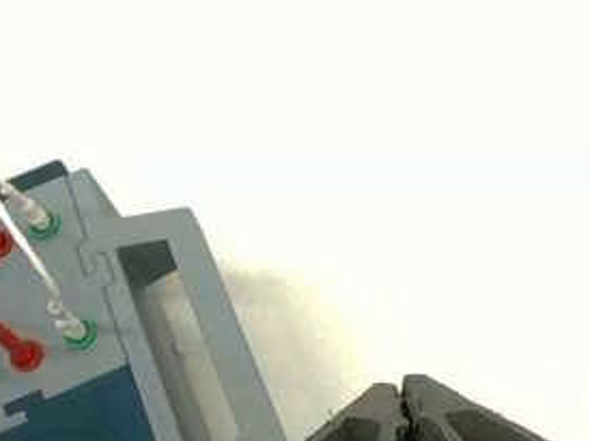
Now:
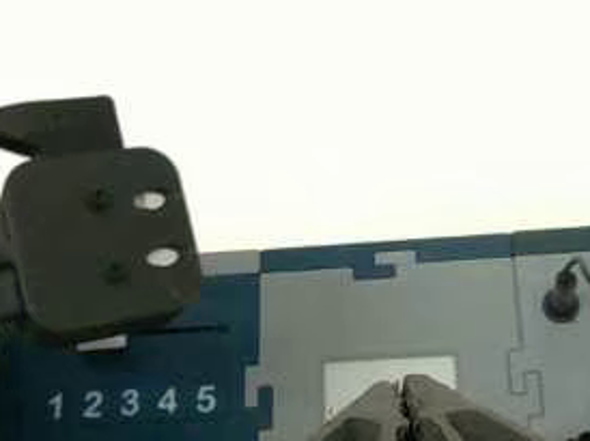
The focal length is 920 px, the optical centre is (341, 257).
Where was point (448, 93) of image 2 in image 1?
[423, 144]
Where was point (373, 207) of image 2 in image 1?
[350, 252]
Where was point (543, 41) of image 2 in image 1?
[514, 97]
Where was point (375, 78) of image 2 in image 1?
[353, 129]
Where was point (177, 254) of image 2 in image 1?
moved
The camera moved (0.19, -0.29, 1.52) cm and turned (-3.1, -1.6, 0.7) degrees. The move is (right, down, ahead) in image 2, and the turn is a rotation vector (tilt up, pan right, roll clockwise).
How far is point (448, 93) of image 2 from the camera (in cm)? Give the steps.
Match in image 1: (423, 144)
Lens distortion: small
With the camera's turn undone = (423, 144) rotated by (3.1, 1.6, -0.7) degrees = (448, 92)
Parallax in y = 92 - 93 = -1 px, too small to triangulate
Estimated depth ≈ 48.2 cm
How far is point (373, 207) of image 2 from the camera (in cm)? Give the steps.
Match in image 1: (350, 252)
Lens distortion: small
With the camera's turn undone = (350, 252) rotated by (3.1, 1.6, -0.7) degrees = (375, 202)
Parallax in y = 202 - 207 = -5 px, too small to triangulate
Estimated depth ≈ 46.3 cm
